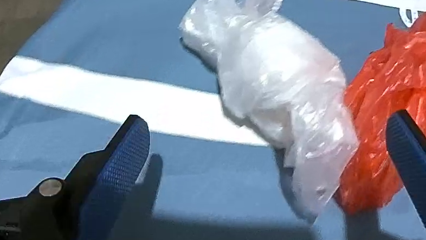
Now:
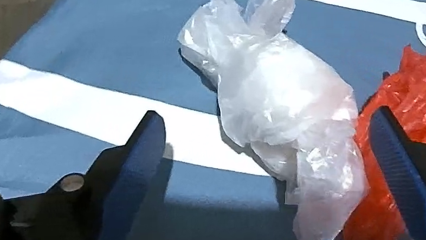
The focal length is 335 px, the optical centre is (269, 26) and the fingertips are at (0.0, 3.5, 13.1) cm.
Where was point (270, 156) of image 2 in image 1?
[268, 124]
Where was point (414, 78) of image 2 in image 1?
[395, 47]
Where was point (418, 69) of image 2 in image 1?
[398, 40]
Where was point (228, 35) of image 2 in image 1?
[225, 17]
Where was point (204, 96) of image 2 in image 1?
[204, 77]
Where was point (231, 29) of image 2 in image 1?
[227, 12]
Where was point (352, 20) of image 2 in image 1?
[341, 8]
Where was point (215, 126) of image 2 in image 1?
[217, 103]
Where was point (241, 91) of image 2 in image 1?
[239, 63]
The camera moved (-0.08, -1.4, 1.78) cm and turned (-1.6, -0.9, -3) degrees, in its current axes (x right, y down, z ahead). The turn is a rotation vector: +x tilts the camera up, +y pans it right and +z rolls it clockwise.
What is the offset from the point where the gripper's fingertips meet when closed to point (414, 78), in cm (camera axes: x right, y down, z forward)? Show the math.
Match in image 1: (395, 47)
Lens distortion: large, but it mostly cancels out here
Without the rotation = (395, 47) rotated by (1.6, 0.9, 3) degrees = (400, 44)
Shift in y = 44 − 78 = -34 px
Pixels from centre = 44 − 26 = 18 px
Depth = (focal length × move down − pixels from centre × move ahead) ÷ shift = (335 × (-1.4) − 18 × 1.78) ÷ (-34) = (-469 − 32.04) ÷ (-34) = -501.04 ÷ (-34) = 14.7 cm
Right of the camera ≈ 6.9 cm
Down from the camera ≈ 2.5 cm
From the fingertips = (right, down, depth) − fingertips = (6.9, 2.5, 14.7) − (0.0, 3.5, 13.1) = (6.9, -1.0, 1.6) cm
Would the fingertips close on that exact spot? no
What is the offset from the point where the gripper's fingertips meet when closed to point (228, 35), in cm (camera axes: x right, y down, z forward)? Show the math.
Match in image 1: (225, 17)
Lens distortion: small
Without the rotation = (225, 17) rotated by (1.6, 0.9, 3) degrees = (231, 6)
Shift in y = 6 − 35 = -29 px
Pixels from centre = 6 − 26 = -20 px
Depth = (focal length × move down − pixels from centre × move ahead) ÷ shift = (335 × (-1.4) − (-20) × 1.78) ÷ (-29) = (-469 − (-35.6)) ÷ (-29) = -433.4 ÷ (-29) = 14.9 cm
Right of the camera = (x − centre x) × depth ÷ focal length = (228 − 269) × 14.9 ÷ 335 = -1.8 cm
Down from the camera = (y − centre y) × depth ÷ focal length = (35 − 26) × 14.9 ÷ 335 = 0.4 cm
From the fingertips = (right, down, depth) − fingertips = (-1.8, 0.4, 14.9) − (0.0, 3.5, 13.1) = (-1.8, -3.1, 1.8) cm
Would the fingertips close on that exact spot? no
